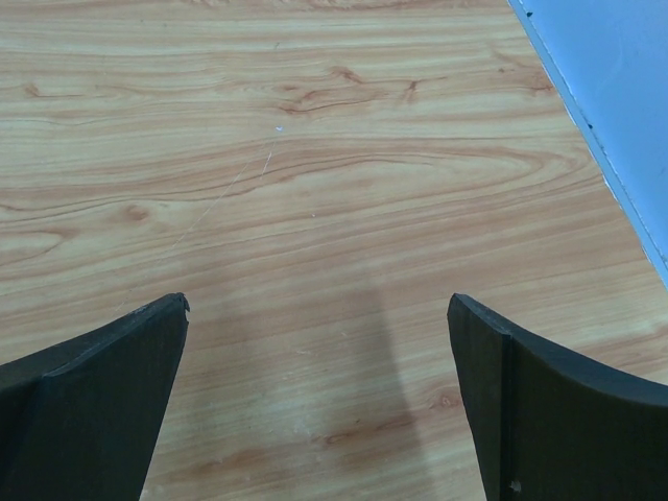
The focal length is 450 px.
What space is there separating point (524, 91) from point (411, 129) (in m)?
0.090

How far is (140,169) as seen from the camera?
0.682ft

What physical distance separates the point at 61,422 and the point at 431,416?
147 mm

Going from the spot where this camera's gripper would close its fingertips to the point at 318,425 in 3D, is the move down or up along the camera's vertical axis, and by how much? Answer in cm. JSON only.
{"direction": "down", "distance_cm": 5.1}

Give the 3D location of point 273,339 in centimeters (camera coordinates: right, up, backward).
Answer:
(-2.5, -3.8, -19.0)

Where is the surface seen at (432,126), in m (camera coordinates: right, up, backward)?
(0.056, 0.070, -0.254)

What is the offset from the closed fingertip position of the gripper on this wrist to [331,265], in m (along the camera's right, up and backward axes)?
(0.005, 0.012, -0.059)

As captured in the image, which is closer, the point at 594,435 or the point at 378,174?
the point at 594,435

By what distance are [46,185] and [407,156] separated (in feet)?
0.573

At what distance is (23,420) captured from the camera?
0.237ft

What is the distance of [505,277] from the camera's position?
0.225 metres

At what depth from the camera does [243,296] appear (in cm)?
19.4

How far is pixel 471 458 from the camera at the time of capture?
186 mm

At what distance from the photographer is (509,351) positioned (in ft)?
0.325

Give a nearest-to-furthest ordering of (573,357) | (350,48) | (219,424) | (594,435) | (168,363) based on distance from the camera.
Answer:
(594,435), (573,357), (168,363), (219,424), (350,48)

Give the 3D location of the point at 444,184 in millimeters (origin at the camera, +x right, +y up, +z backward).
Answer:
(59, 35, -240)

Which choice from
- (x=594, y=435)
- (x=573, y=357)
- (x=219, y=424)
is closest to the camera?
(x=594, y=435)

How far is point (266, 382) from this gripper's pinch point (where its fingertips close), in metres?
0.053

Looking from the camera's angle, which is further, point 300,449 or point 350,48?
point 350,48

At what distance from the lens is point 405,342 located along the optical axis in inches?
7.89

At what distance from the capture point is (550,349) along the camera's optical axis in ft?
0.320

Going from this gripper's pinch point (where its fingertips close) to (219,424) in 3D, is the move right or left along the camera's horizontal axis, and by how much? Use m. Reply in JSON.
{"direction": "left", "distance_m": 0.038}

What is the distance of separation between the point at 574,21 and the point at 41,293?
38.7 cm

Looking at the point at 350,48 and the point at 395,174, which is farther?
the point at 350,48

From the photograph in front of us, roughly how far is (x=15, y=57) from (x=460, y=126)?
0.235m

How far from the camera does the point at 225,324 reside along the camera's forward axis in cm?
18.8

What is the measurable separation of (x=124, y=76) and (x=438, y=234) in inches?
7.04
